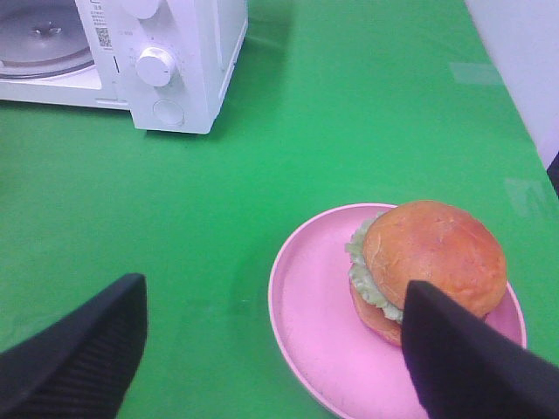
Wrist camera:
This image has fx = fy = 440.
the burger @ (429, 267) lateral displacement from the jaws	10.9 centimeters to the right
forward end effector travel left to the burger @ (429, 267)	16.8 centimeters
